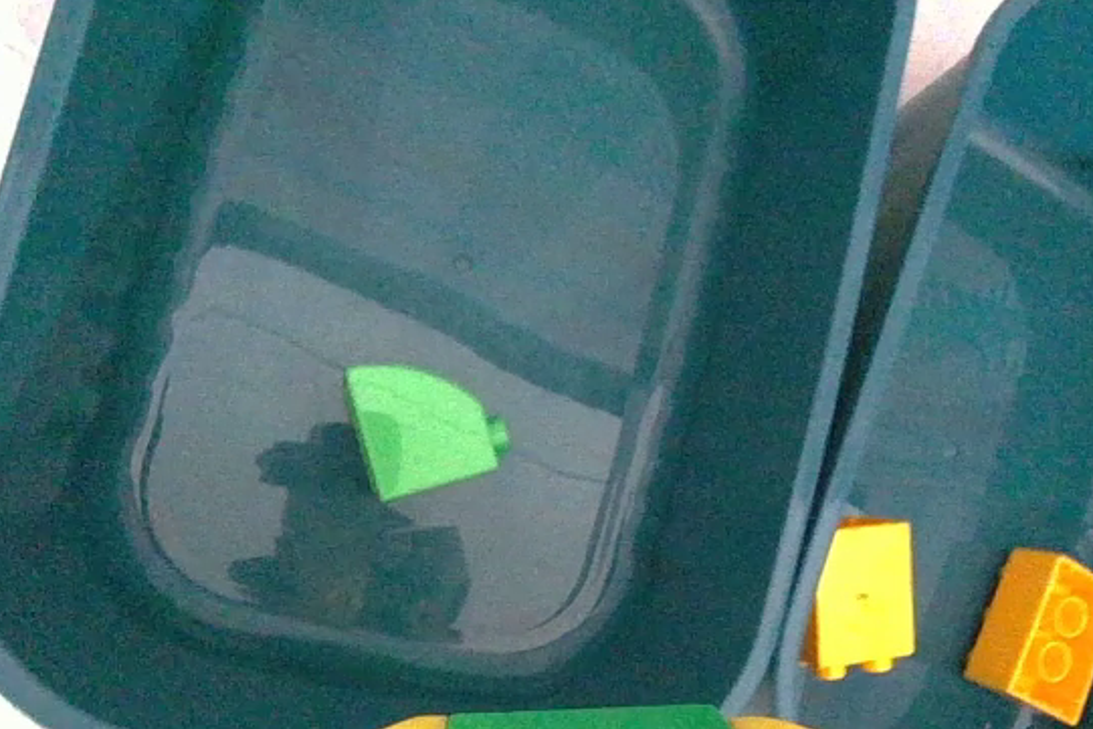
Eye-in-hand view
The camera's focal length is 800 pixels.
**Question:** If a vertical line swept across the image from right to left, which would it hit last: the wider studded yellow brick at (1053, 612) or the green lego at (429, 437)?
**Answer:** the green lego

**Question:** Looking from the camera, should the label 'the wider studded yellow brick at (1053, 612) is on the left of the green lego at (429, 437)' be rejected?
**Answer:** yes

